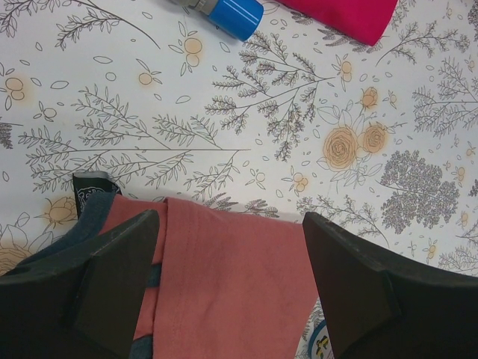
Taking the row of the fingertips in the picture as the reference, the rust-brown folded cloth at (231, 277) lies below it.
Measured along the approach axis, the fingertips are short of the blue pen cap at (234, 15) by 13 cm.
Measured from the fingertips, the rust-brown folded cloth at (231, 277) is 9 cm away.
